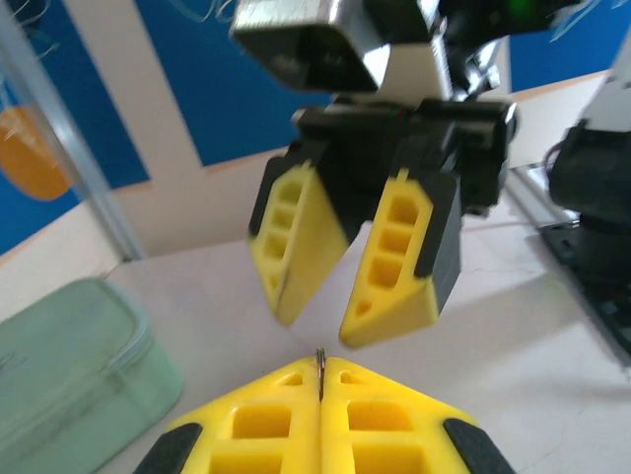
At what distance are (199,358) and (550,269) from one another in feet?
1.331

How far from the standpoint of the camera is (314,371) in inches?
3.30

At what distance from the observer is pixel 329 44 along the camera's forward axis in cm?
11.4

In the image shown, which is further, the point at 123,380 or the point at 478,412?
the point at 123,380

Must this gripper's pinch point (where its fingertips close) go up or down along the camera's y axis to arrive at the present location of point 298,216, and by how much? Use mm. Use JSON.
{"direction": "up", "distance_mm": 43}

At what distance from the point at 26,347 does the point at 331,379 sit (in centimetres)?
45.1

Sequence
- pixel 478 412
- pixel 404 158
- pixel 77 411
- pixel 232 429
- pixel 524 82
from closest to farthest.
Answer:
pixel 232 429 → pixel 404 158 → pixel 478 412 → pixel 77 411 → pixel 524 82

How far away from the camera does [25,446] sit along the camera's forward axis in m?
0.307

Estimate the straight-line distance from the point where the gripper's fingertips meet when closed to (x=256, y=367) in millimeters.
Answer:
341

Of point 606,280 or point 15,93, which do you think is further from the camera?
point 15,93

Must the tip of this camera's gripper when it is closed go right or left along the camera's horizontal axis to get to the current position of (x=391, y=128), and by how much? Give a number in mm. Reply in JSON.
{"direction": "right", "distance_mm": 29}

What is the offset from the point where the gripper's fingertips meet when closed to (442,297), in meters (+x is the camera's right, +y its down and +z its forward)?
(0.047, -0.011, 0.056)

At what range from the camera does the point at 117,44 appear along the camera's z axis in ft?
2.104

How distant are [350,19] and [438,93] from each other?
0.218ft

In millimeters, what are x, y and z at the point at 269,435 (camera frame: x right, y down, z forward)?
(-9, 38, 74)

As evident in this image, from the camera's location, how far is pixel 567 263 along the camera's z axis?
0.404 meters

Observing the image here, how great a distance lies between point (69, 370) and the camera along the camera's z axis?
13.72 inches

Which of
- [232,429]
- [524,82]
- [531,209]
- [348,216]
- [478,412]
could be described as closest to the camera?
[232,429]

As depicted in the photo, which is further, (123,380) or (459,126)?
(123,380)

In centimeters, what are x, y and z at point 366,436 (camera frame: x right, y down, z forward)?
(0.8, 3.2, 6.1)

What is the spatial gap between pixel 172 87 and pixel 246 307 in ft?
1.354

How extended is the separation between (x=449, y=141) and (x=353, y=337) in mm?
79

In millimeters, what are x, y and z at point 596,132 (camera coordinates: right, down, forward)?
(231, -85, 315)

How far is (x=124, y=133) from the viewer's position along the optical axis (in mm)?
716

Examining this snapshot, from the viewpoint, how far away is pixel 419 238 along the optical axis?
0.437 feet

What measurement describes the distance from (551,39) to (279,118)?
427mm

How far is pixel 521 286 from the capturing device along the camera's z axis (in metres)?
0.406
